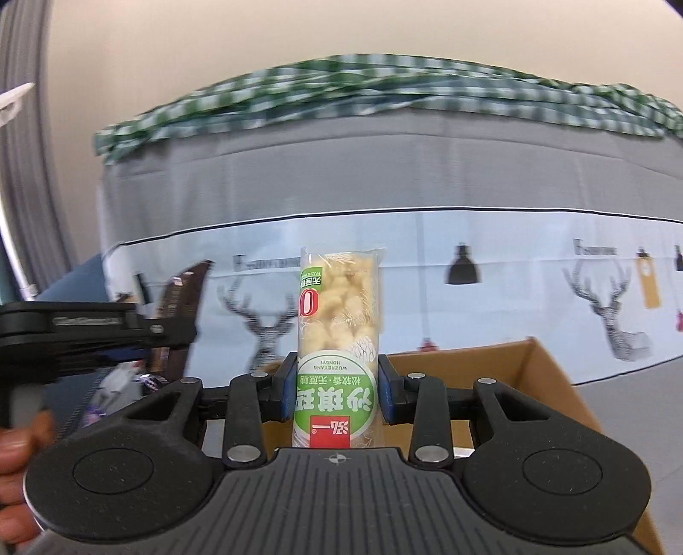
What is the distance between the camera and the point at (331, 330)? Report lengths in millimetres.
127 mm
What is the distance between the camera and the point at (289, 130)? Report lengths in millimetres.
481 mm
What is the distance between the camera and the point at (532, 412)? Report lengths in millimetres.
68 mm
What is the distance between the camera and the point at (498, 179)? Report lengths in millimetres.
474 mm
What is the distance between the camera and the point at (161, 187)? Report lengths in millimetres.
506 mm
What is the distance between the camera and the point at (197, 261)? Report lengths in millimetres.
532 mm
